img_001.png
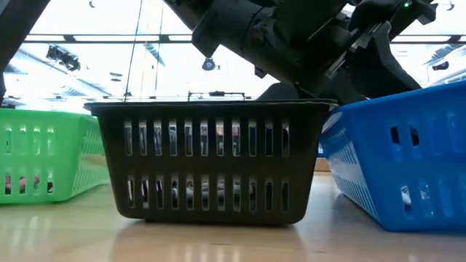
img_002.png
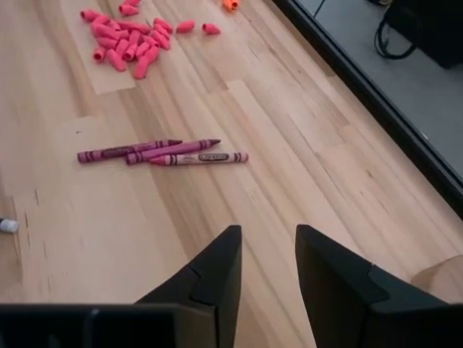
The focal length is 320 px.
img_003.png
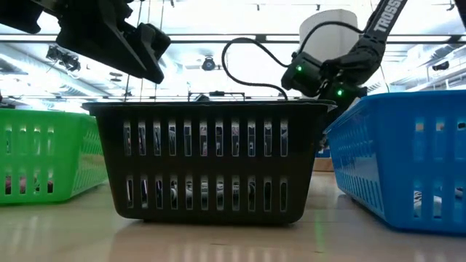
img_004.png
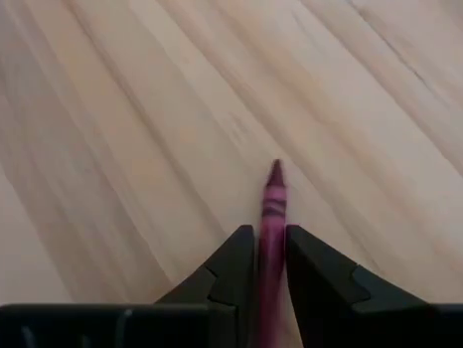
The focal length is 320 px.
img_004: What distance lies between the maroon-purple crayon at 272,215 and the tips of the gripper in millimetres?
About 7 millimeters
